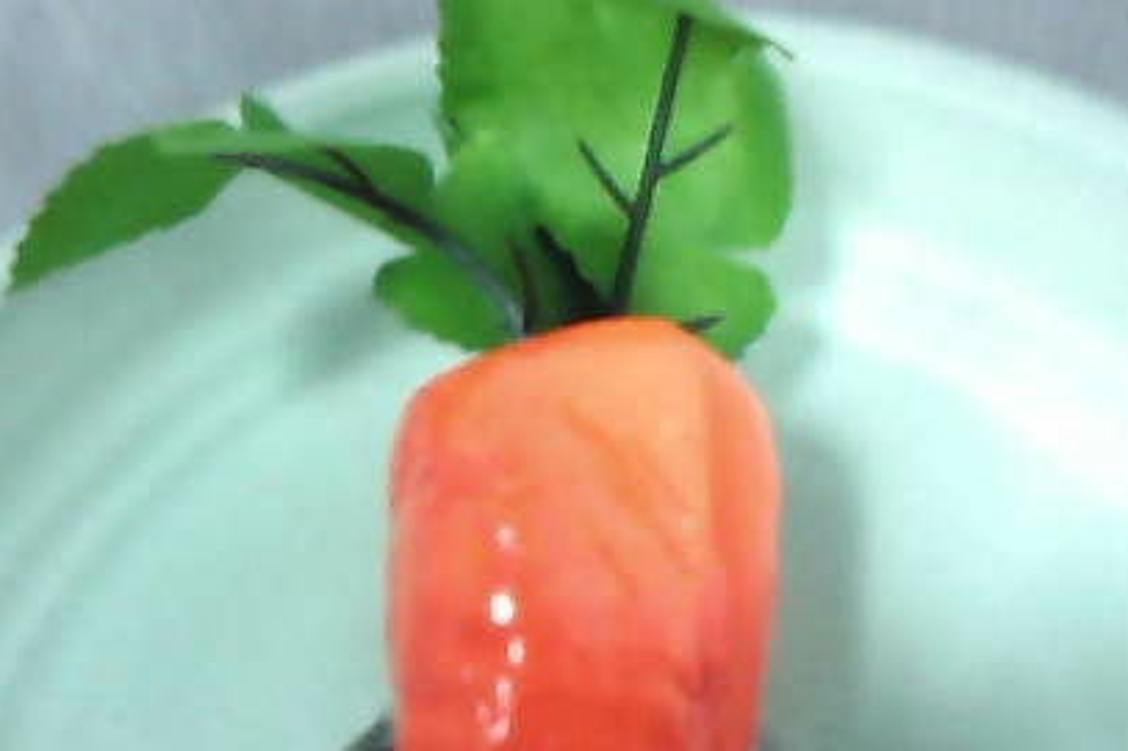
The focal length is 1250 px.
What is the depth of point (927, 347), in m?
0.154
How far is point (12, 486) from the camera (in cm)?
16.2
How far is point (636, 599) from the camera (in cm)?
10.5
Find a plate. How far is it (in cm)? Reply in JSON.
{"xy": [40, 624], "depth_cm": 16.1}
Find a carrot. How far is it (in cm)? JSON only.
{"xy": [583, 486], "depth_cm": 10.8}
